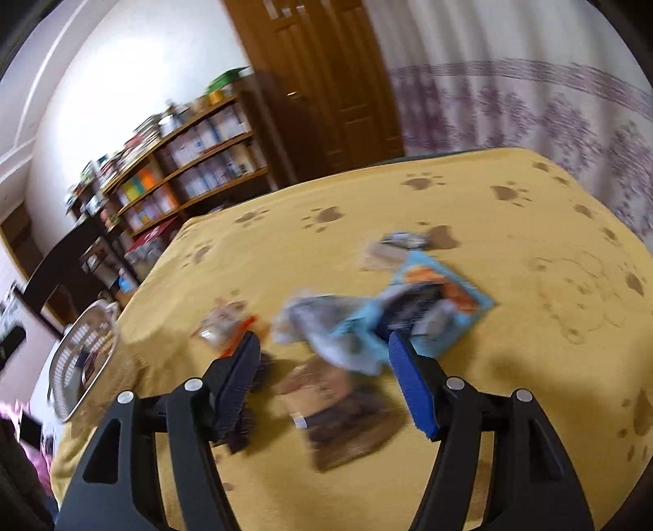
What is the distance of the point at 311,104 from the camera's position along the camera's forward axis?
134.7 centimetres

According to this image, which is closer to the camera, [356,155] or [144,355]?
[144,355]

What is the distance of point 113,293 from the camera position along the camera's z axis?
2.532 m

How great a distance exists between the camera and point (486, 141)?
0.640 m

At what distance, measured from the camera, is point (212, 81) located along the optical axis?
1107mm

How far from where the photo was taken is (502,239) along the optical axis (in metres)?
0.219

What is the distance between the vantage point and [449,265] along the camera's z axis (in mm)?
223

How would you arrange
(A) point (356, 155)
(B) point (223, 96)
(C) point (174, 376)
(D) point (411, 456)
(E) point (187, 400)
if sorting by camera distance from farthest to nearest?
(A) point (356, 155) > (B) point (223, 96) > (C) point (174, 376) > (D) point (411, 456) > (E) point (187, 400)

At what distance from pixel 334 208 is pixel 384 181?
0.101m

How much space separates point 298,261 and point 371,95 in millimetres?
1478

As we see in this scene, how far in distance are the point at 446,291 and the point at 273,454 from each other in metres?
0.178

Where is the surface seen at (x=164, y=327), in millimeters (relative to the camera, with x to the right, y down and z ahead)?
(-222, 81, 290)

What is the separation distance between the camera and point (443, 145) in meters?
1.039

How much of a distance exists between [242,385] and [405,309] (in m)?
0.113

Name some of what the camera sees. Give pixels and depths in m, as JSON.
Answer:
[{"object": "yellow paw-print cloth", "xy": [531, 245], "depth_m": 0.198}, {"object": "small orange-edged packet", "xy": [225, 327], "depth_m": 0.230}, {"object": "light blue packet", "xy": [429, 311], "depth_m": 0.160}, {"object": "brown packet", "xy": [343, 421], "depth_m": 0.141}, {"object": "grey crinkled bag", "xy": [323, 331], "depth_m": 0.186}]

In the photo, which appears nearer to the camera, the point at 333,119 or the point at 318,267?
the point at 318,267

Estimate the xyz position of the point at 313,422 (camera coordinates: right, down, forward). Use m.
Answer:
(-0.007, 0.101, 0.143)

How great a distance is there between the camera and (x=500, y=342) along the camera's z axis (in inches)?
5.93
